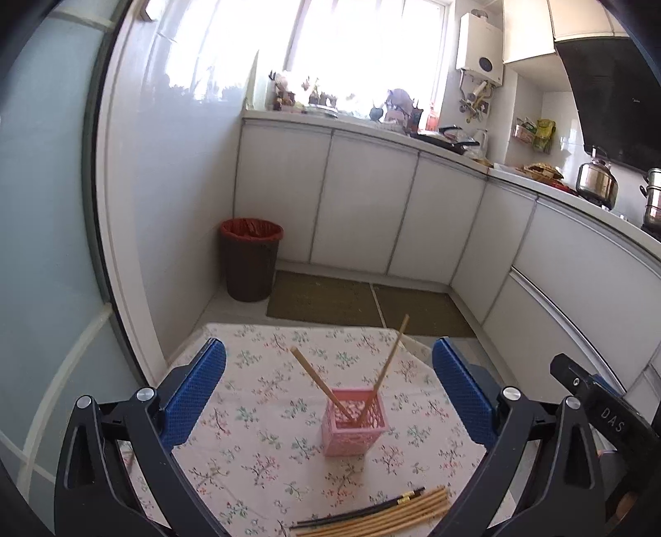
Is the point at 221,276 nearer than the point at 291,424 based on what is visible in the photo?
No

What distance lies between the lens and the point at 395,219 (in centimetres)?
117.2

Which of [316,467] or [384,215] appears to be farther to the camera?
[384,215]

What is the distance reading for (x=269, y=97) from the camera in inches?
46.53

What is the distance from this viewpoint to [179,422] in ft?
0.206

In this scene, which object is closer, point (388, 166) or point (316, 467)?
point (316, 467)

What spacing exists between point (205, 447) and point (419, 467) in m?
0.344

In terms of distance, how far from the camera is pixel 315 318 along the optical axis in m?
1.031

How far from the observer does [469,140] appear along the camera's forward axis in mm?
955

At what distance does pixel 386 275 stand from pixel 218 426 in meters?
1.137

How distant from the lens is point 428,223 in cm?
118.4

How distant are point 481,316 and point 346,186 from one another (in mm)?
874

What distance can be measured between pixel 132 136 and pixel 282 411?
1.577 ft

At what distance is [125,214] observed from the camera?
25.4 centimetres

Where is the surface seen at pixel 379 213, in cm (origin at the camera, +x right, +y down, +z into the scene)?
(22.8, -26.5, 115.7)

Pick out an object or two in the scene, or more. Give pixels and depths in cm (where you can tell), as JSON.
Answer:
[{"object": "pink basket", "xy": [355, 421], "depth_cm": 32.4}, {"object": "chopsticks", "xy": [372, 511]}, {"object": "table", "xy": [264, 364], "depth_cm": 46.4}]

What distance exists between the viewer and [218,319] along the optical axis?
91.2 centimetres

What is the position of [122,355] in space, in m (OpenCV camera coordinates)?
(-0.330, 0.135, 0.286)
